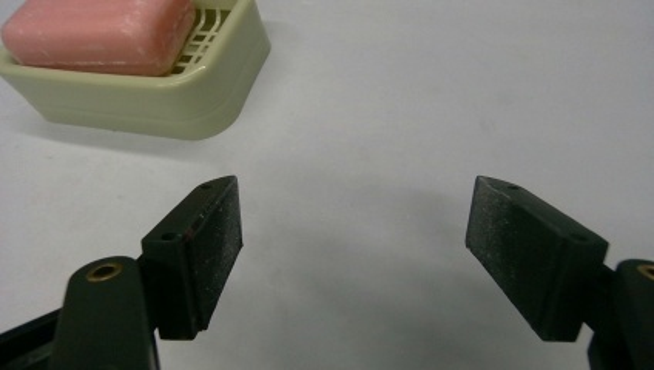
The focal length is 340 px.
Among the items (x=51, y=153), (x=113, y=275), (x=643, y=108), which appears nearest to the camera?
(x=113, y=275)

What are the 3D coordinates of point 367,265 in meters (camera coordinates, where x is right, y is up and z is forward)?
(0.015, -0.030, 0.123)

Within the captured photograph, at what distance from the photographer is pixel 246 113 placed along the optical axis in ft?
0.558

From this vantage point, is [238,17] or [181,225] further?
[238,17]

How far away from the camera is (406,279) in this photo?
0.391 ft

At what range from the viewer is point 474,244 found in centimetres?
11.1

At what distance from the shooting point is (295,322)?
0.116m

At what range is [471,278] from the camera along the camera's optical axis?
0.117 m

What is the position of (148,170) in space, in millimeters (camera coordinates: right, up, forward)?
(-84, 7, 158)

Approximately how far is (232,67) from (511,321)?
154 mm

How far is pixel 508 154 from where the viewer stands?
14.1 centimetres

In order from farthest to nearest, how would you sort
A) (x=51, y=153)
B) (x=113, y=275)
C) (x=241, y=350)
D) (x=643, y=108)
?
(x=51, y=153) > (x=643, y=108) > (x=241, y=350) > (x=113, y=275)

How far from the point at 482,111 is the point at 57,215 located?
199 millimetres

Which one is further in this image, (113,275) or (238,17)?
(238,17)

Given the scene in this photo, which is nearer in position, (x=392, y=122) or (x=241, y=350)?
(x=241, y=350)

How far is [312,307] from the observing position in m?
0.118

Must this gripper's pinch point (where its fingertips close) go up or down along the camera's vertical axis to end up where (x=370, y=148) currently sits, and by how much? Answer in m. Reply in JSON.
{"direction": "up", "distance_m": 0.023}

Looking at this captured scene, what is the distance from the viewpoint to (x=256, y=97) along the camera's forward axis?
17.5cm

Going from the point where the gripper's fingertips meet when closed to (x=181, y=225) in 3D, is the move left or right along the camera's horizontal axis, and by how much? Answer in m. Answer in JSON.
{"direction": "left", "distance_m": 0.039}

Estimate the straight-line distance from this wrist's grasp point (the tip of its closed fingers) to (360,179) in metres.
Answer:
0.032

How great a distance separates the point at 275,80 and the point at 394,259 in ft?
0.374

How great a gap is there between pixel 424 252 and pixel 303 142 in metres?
0.073

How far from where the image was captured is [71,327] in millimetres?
51

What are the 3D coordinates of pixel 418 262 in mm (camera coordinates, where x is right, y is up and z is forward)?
(34, -28, 122)

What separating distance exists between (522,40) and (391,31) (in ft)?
0.227

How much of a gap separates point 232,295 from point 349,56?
13.6 centimetres

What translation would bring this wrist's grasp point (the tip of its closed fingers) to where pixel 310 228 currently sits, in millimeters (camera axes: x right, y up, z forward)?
(-15, -11, 21)
